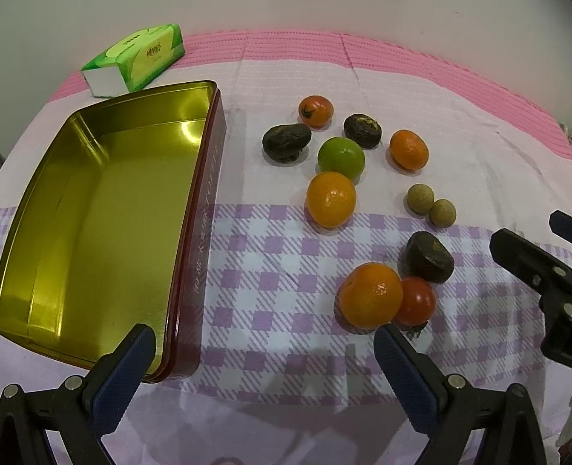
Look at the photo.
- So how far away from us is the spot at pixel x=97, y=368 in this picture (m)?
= 0.060
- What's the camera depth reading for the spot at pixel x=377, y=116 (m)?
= 0.258
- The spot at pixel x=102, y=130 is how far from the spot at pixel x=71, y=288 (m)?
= 0.178
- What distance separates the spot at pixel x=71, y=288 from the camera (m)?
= 0.157
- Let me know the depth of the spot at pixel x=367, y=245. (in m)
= 0.186
